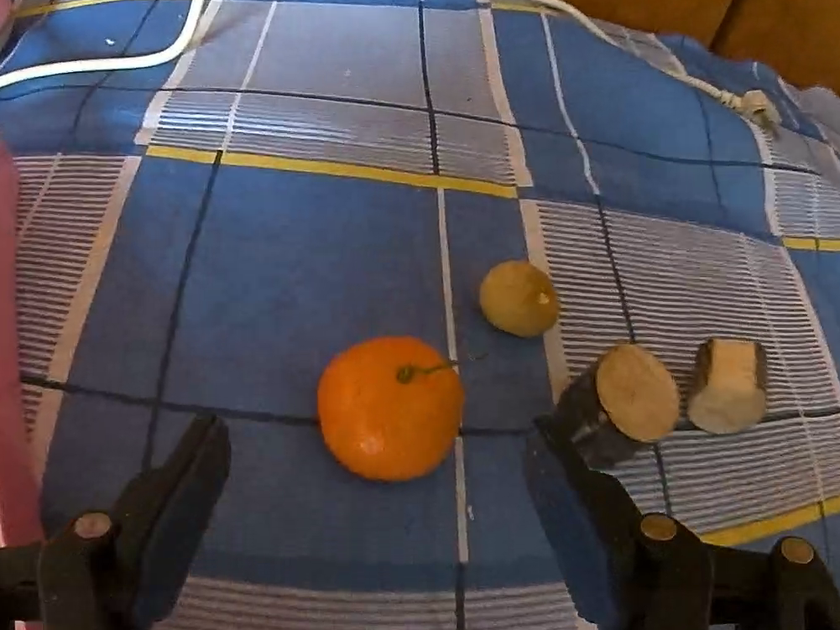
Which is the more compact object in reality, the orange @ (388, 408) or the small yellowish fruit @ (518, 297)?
the small yellowish fruit

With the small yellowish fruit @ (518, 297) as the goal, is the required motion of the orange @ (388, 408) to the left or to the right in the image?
right

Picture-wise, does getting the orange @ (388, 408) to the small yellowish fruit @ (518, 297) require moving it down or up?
up

